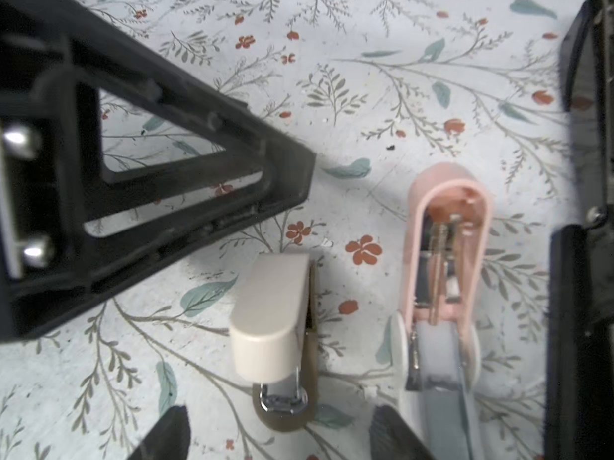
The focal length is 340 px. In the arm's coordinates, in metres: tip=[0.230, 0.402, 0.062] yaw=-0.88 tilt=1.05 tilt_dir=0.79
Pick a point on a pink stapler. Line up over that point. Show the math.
Pink stapler: at (435, 347)
Spot straight below the gripper: (297, 435)
Gap right in the image: about 0.055 m
Gap up in the image: about 0.024 m
Image right, in the arm's axes = (cos(yaw), sin(yaw)) = (cos(-0.88), sin(-0.88)) = (0.637, -0.771)
Image up, in the arm's axes = (-sin(yaw), cos(yaw)) = (0.771, 0.637)
Move = gap right * image right + gap up * image up = 0.055 * (0.637, -0.771) + 0.024 * (0.771, 0.637) = (0.054, -0.027) m
Target = tip + move = (0.230, 0.402) + (0.054, -0.027) = (0.284, 0.375) m
Distance to move = sqrt(0.054^2 + (-0.027)^2) = 0.060 m
Already lined up (within 0.02 m)? 0.060 >= 0.02, so no
